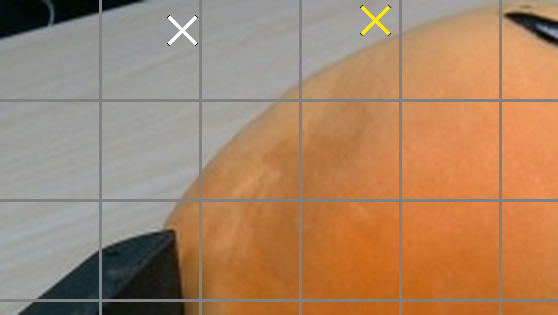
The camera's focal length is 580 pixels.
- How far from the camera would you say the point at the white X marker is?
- 402 mm.
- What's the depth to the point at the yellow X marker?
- 360 mm.
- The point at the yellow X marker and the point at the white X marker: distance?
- 126 mm.
